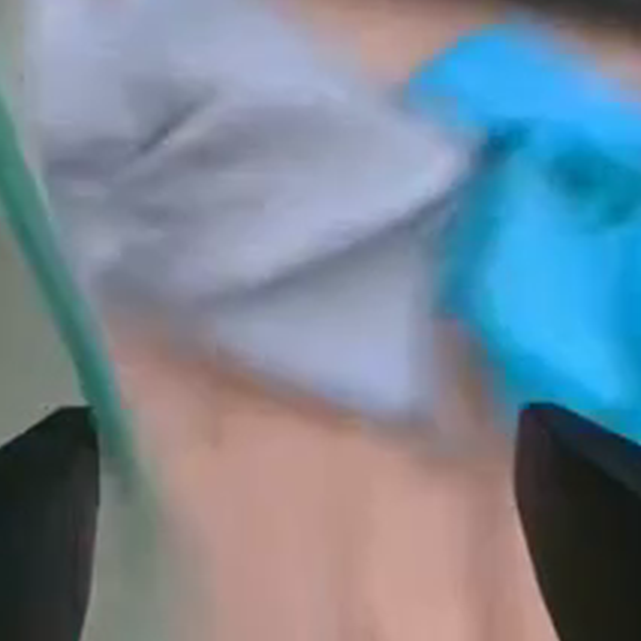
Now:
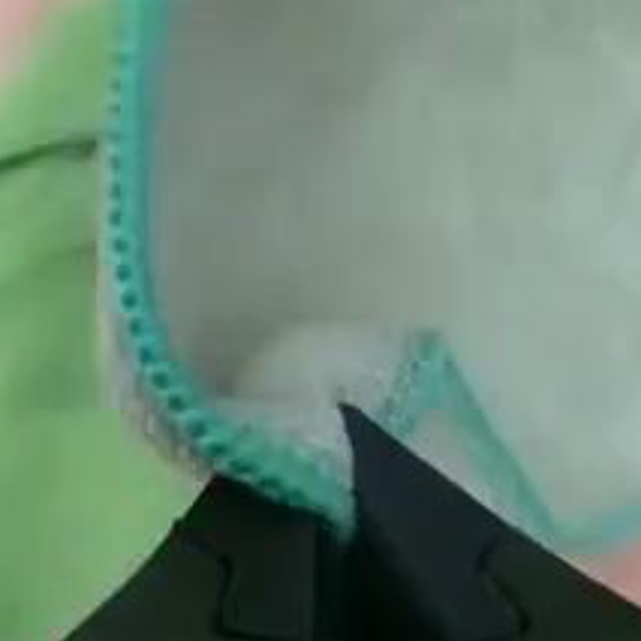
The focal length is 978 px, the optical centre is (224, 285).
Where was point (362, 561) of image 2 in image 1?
on the gripper
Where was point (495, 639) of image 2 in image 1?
on the gripper
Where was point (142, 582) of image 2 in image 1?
on the gripper
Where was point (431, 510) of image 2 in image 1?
on the gripper
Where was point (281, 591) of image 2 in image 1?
on the gripper
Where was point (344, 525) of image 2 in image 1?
on the gripper
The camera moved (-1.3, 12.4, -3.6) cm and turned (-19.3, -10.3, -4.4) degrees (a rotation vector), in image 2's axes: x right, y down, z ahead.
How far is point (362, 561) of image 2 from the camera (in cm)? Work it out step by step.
In image 1: it moves with the camera, so can't triangulate
Depth by eye ≈ 8.0 cm
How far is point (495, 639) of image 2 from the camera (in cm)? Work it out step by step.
In image 1: it moves with the camera, so can't triangulate
Depth by eye ≈ 5.9 cm
